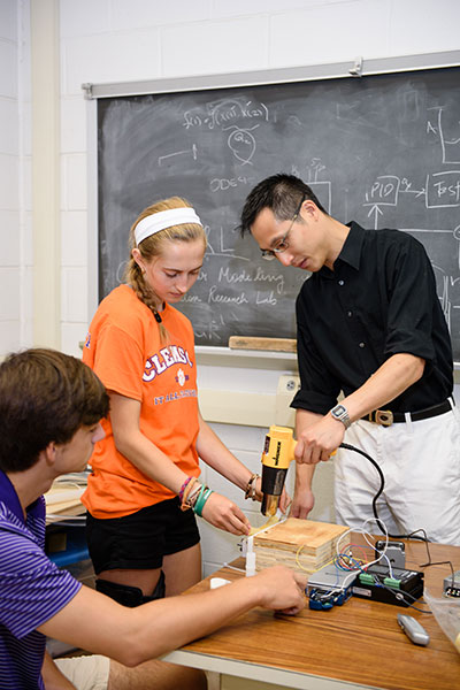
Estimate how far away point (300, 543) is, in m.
1.631
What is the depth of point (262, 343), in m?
2.906
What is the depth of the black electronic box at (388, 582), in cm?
152.9
